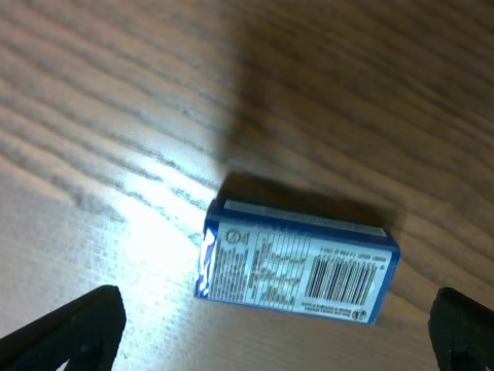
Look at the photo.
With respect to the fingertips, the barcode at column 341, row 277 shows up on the right side of the frame.
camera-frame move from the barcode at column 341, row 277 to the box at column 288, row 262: 0.021 m left, 0.007 m up and 0.002 m back
